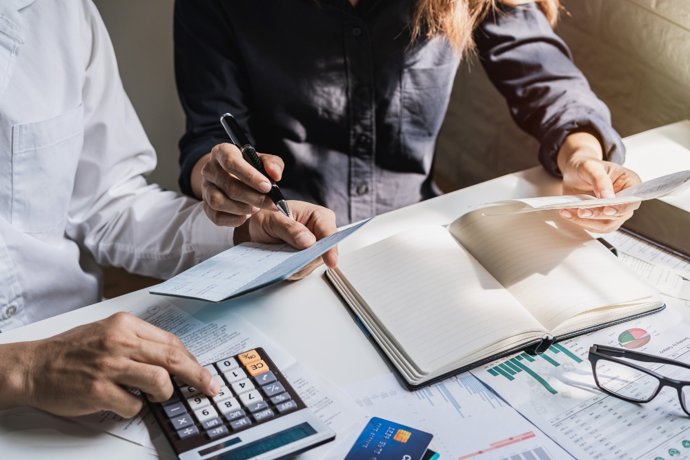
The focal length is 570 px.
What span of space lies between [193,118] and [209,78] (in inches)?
3.2

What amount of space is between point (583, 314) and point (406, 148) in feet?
1.86

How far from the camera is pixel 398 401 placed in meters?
0.62

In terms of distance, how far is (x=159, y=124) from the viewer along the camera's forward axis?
1631mm

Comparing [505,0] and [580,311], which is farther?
[505,0]

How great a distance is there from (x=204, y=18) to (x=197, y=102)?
5.9 inches

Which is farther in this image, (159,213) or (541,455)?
(159,213)

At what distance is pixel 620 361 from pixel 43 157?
85 centimetres

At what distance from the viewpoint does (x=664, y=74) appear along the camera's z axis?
119cm

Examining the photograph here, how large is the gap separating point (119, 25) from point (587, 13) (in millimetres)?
1151

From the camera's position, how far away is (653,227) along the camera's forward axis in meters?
1.10

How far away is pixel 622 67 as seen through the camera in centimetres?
130

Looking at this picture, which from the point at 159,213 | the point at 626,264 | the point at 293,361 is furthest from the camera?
the point at 159,213

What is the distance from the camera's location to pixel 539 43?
3.58ft

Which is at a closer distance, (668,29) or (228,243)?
(228,243)

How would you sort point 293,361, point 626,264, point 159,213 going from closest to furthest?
1. point 293,361
2. point 626,264
3. point 159,213

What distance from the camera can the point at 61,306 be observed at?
95 centimetres

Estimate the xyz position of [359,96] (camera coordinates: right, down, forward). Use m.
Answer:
(0.03, -0.25, 1.08)

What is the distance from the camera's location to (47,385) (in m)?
0.58

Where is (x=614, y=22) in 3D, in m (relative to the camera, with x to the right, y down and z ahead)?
(0.61, -0.47, 1.29)

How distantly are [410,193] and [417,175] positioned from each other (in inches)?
1.6

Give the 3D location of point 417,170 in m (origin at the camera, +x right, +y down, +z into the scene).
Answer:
(0.15, -0.12, 1.20)

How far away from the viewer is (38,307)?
92 centimetres
